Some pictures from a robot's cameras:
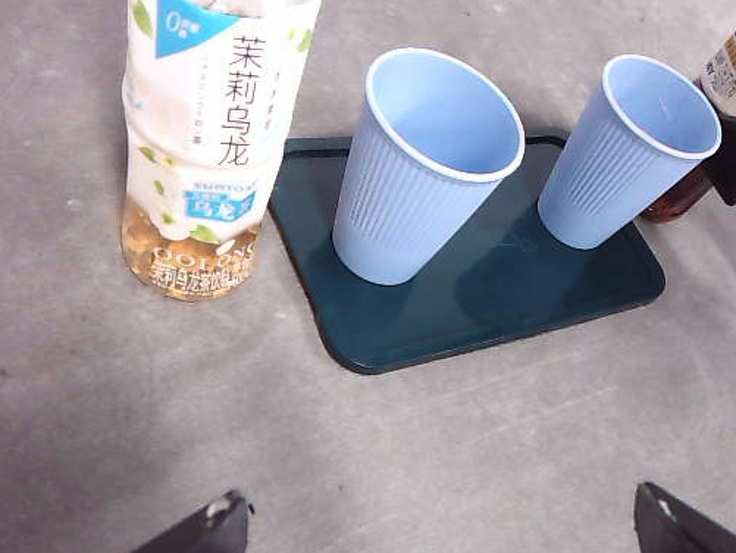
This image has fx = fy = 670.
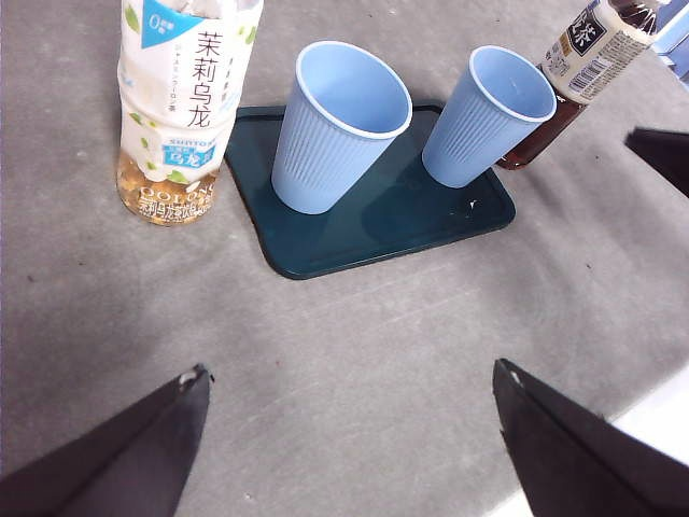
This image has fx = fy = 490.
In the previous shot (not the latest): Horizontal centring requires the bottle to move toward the right.
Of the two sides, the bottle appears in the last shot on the right.
